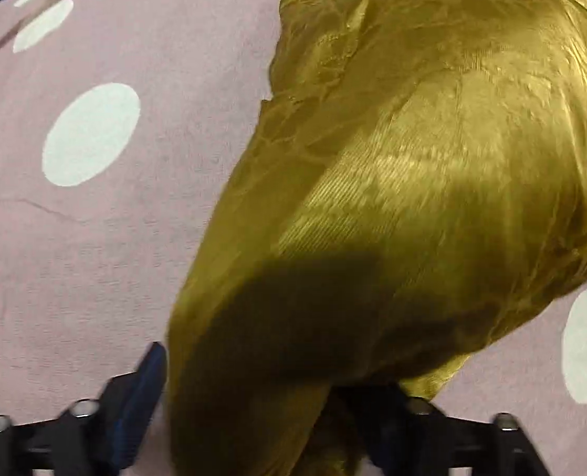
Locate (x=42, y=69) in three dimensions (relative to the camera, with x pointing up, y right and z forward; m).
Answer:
(0.137, -0.185, 0.166)

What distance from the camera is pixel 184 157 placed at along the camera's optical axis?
14.3 centimetres

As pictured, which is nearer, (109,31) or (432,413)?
(432,413)

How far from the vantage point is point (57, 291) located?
0.412 ft

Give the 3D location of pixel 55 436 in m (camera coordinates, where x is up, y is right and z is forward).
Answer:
(-0.046, -0.055, 0.049)

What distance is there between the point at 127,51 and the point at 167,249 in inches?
5.63

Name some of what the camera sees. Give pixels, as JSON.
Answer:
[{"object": "large mustard-gold satin garment", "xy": [436, 158]}]

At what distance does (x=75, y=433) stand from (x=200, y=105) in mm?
152

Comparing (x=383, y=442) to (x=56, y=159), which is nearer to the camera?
(x=383, y=442)

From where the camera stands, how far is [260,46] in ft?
0.531

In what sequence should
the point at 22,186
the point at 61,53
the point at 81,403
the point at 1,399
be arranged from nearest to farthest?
the point at 81,403, the point at 1,399, the point at 22,186, the point at 61,53

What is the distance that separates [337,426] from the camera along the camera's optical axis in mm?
92

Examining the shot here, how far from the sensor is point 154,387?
8.6 cm

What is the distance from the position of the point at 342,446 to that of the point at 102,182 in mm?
159

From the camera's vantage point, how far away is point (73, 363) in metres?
0.117

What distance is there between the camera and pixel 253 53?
0.160 meters

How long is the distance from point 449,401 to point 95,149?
0.213m

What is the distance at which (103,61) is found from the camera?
16.4cm
